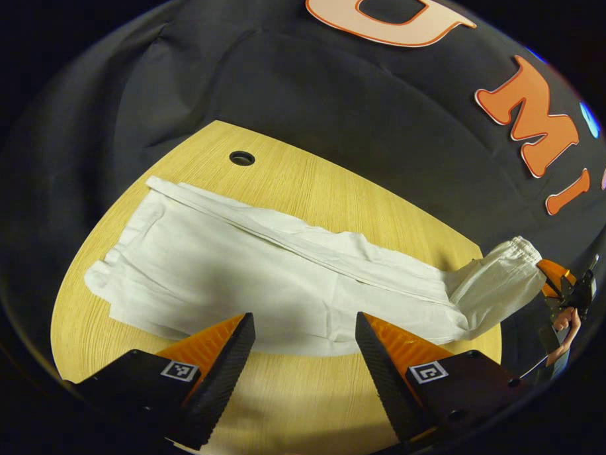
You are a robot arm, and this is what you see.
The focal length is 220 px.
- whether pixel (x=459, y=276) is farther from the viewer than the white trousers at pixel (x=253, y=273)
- yep
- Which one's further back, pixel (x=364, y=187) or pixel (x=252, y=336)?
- pixel (x=364, y=187)
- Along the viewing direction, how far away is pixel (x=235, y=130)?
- 50.1 centimeters
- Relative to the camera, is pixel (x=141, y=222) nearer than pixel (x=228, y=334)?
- nope
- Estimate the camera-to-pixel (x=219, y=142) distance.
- 45.2 centimeters
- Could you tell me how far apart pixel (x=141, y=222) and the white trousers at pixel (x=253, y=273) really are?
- 18.9 centimeters
